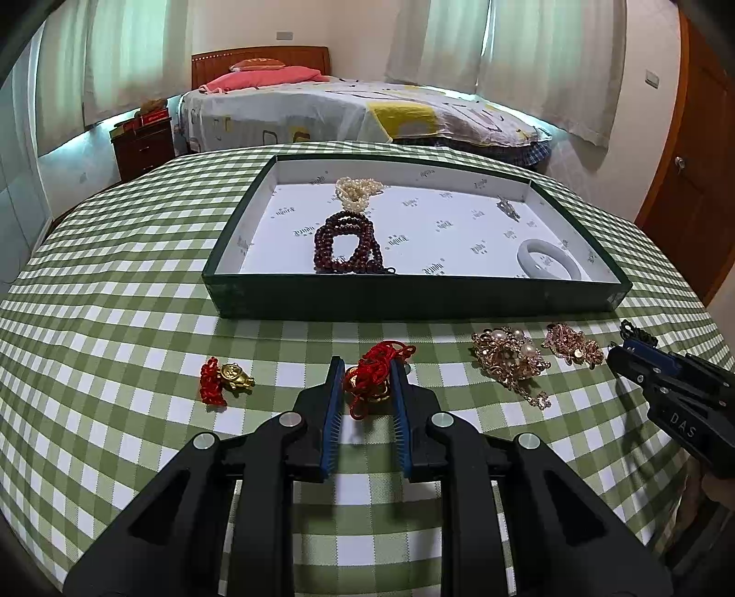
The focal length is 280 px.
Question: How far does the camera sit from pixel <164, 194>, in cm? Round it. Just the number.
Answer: 28

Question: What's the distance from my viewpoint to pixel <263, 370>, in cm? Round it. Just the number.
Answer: 14

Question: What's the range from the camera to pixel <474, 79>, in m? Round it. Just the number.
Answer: 1.36

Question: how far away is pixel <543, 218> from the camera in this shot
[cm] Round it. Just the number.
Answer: 30

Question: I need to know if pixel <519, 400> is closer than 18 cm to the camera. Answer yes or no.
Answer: Yes.

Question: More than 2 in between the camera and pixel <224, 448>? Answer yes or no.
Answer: Yes.

